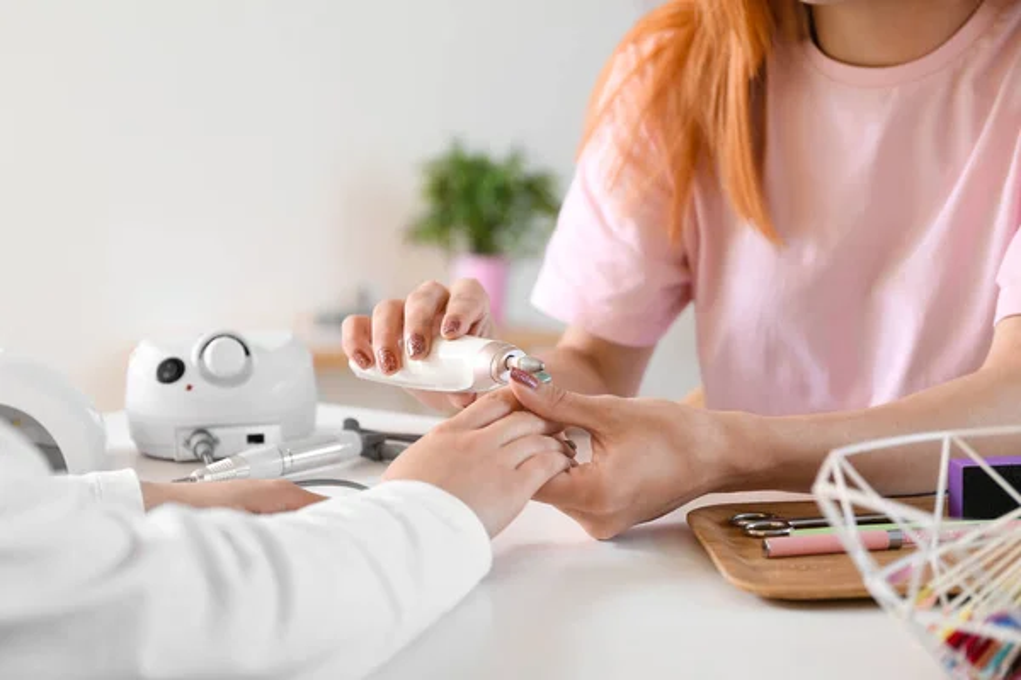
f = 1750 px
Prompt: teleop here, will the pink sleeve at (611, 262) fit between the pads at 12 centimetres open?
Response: No.

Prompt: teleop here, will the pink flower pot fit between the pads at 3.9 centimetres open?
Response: No.

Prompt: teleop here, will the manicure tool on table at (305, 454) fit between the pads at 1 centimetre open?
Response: No.

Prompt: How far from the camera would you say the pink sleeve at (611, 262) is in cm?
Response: 156.8 centimetres.

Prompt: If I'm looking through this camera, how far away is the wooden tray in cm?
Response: 101.9 centimetres.

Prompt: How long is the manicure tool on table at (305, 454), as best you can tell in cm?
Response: 18.0 centimetres.

